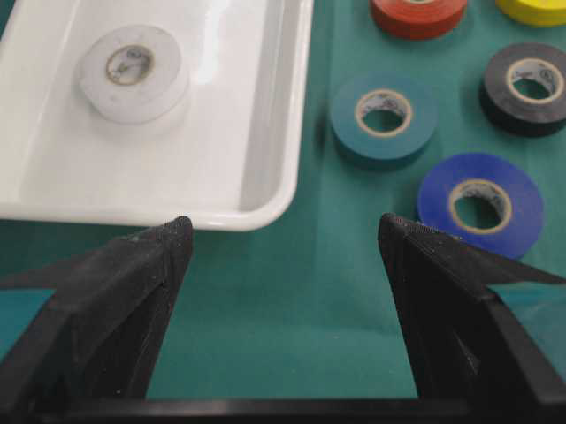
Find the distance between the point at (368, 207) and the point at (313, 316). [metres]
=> 0.080 m
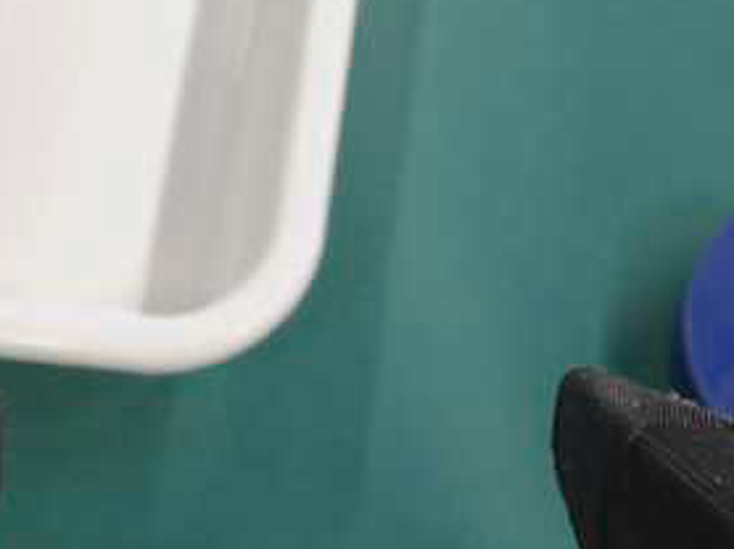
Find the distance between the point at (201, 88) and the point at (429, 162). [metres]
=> 0.056 m
